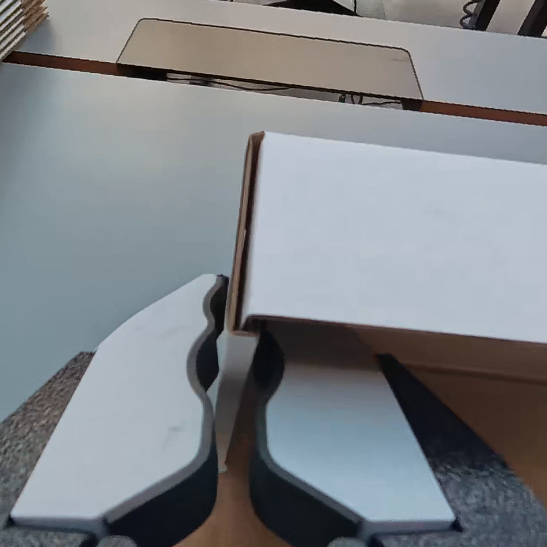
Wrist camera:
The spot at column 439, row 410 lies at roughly 8 cm from the camera.
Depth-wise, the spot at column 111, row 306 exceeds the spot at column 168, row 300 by 10 cm.
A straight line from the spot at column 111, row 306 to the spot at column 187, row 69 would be 25 cm long.
